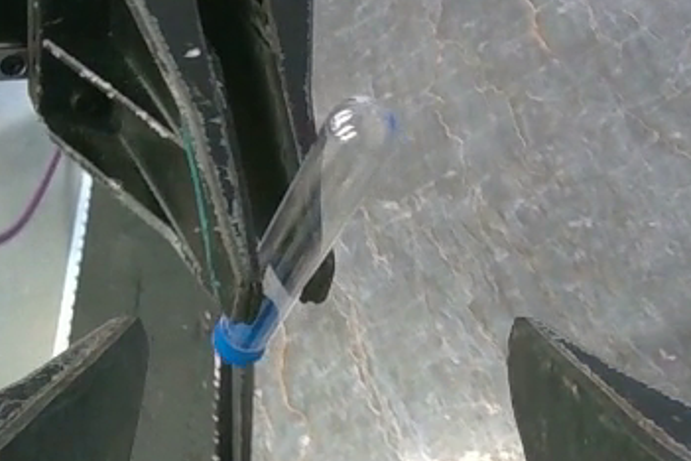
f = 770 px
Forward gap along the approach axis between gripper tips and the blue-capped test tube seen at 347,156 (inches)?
0.4 inches.
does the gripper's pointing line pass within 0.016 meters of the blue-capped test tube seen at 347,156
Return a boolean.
False
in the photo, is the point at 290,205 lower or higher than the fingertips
Higher.
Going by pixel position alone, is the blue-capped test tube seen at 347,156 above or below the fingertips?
Above.
